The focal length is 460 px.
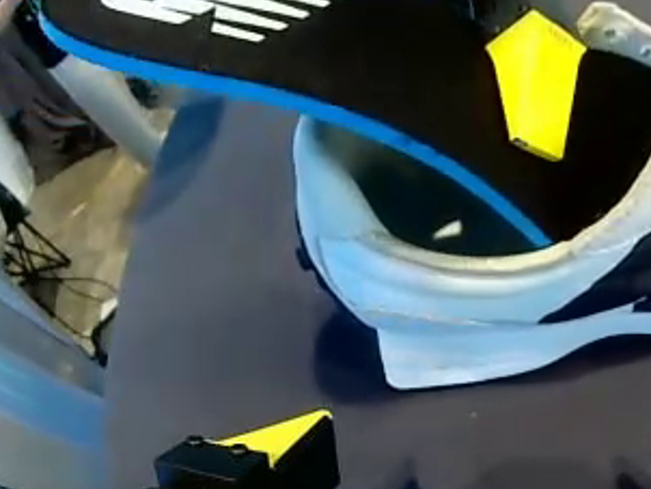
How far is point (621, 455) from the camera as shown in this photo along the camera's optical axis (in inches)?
5.56

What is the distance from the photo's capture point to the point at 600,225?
105mm

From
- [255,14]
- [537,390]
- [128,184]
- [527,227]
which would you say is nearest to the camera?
[255,14]

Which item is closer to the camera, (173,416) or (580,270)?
(580,270)

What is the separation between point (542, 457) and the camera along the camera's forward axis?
6.19 inches

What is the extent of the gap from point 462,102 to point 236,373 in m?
0.20

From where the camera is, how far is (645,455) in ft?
0.45

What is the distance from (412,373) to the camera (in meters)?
0.18

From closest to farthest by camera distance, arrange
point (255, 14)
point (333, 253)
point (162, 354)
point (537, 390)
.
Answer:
1. point (255, 14)
2. point (333, 253)
3. point (537, 390)
4. point (162, 354)

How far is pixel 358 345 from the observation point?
223 mm

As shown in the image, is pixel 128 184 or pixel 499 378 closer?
pixel 499 378

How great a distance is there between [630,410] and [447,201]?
119 millimetres

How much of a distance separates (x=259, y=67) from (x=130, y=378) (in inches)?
10.26

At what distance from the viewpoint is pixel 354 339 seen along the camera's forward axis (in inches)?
8.88

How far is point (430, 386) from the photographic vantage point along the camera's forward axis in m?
0.20

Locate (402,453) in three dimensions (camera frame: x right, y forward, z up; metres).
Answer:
(0.029, 0.185, -0.092)

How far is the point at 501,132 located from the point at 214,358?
0.685 ft

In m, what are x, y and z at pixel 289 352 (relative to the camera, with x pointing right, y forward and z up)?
(-0.021, 0.238, -0.056)

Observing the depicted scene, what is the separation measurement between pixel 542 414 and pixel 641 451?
47mm

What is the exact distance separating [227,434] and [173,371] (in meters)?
0.06

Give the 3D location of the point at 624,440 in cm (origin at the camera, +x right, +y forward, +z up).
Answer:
(11.6, 14.4, -8.4)

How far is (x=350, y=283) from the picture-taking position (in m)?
0.14

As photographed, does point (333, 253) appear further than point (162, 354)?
No
